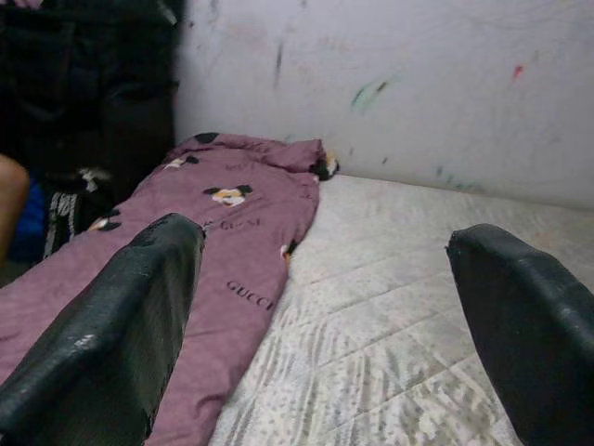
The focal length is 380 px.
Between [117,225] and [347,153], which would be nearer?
[117,225]

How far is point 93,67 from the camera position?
3.152ft

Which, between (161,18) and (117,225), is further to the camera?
(161,18)

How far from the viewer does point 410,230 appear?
0.993 m

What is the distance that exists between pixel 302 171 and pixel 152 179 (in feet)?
1.471

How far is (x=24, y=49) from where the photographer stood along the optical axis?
0.940 meters

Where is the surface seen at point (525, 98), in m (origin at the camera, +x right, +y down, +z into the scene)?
(0.682, -0.364, 1.123)

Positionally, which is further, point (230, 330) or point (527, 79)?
point (527, 79)

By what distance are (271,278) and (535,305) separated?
2.230 ft

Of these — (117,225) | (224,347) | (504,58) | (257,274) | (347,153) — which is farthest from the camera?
(347,153)

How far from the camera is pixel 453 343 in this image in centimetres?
64.7

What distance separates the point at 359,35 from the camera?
3.790 ft

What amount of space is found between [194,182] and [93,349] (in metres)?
1.079

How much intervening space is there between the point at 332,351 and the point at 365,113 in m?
0.866

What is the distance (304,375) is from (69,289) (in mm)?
457

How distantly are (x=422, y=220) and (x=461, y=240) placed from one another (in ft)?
3.297

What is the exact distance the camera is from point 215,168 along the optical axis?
3.909ft

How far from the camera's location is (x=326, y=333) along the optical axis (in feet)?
2.133

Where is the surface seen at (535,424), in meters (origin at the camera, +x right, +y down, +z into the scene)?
(0.044, 0.038, 0.070)

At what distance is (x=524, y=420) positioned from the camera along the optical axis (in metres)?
0.073

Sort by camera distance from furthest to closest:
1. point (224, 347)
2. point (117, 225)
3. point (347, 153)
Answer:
point (347, 153) > point (117, 225) > point (224, 347)

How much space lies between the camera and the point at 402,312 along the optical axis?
0.710m

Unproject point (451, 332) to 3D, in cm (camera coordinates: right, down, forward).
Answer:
(27.4, 20.0, 67.0)
